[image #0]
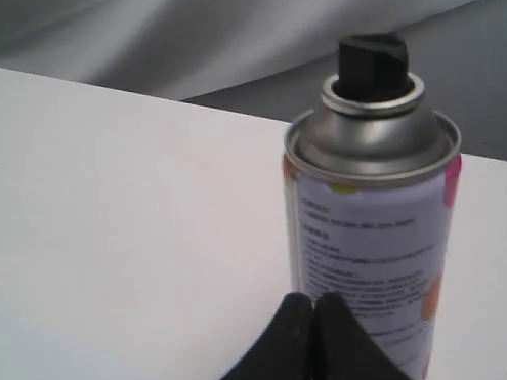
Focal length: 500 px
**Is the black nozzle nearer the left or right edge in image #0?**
right

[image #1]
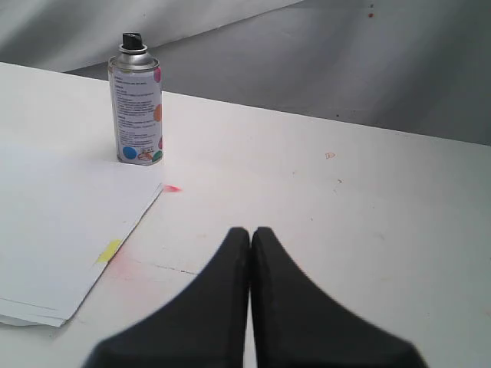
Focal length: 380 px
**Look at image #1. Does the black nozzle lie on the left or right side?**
left

